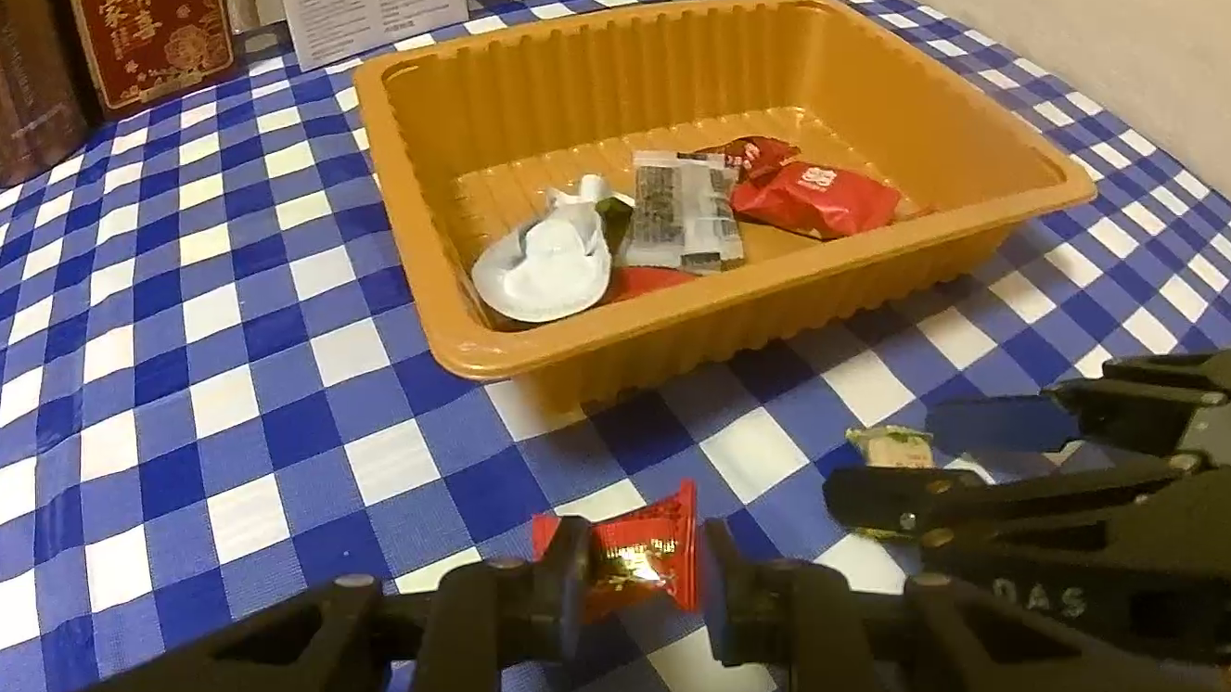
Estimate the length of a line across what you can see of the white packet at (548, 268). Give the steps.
Physical size ≈ 4.6 cm
Edge pixels: (499, 313), (602, 220)
Size in the image = √((602 - 499)² + (313 - 220)²) = 139 px
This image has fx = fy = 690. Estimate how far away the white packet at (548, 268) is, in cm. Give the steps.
Distance from the camera = focal length × physical size / size in the image = 690 × 4.6 / 139 = 22.8 cm
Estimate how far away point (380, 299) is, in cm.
27.3
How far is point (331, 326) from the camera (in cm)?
26.0
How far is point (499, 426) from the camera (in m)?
0.234
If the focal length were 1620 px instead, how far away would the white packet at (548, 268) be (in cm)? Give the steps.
Distance from the camera = focal length × physical size / size in the image = 1620 × 4.6 / 139 = 53.6 cm
